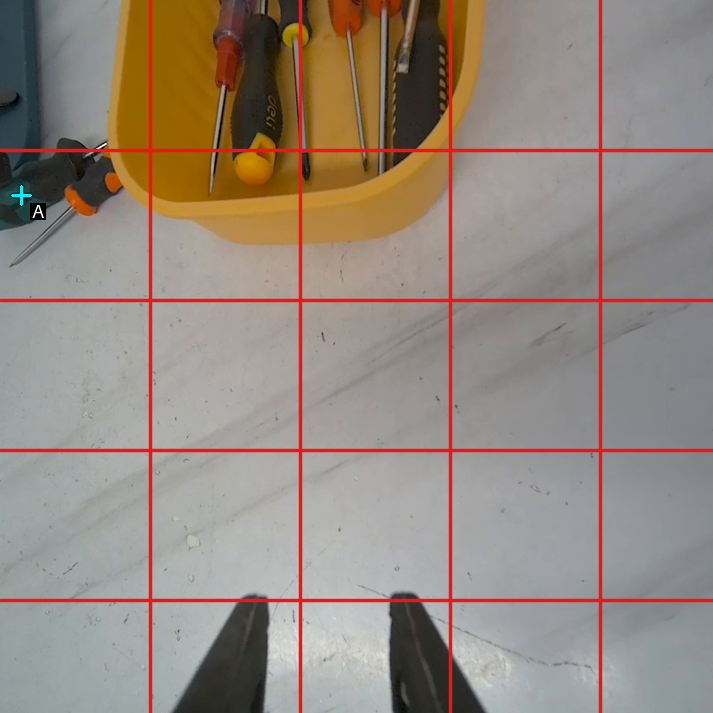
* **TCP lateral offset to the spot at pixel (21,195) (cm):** 20.2 left
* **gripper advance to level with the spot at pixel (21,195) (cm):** 23.1
